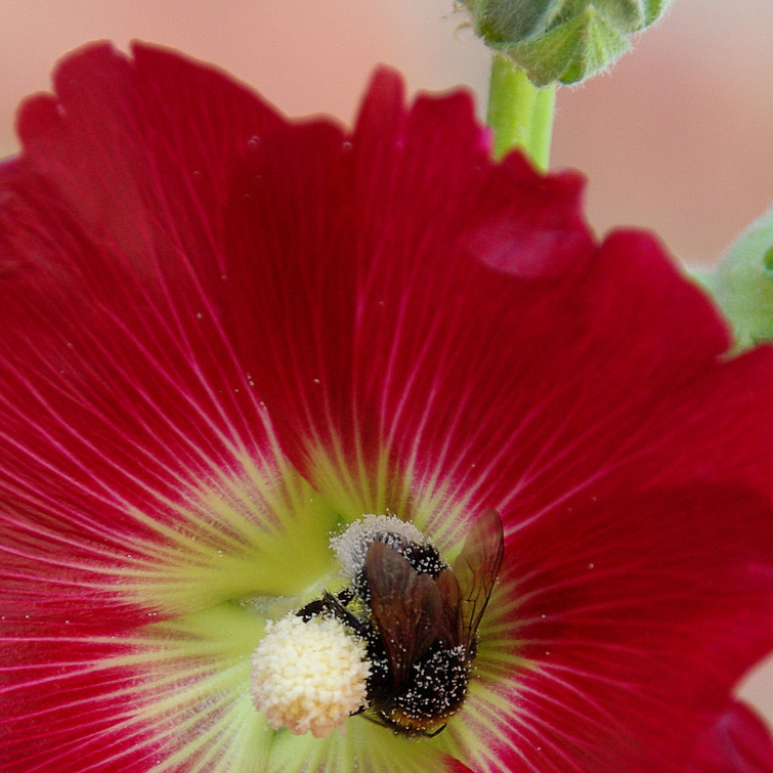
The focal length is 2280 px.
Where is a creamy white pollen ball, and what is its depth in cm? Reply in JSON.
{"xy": [308, 675], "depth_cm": 19.7}
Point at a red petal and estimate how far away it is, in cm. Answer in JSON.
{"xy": [640, 714], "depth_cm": 17.2}
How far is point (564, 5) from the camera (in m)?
0.193
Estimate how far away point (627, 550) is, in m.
0.173
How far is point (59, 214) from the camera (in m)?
0.175
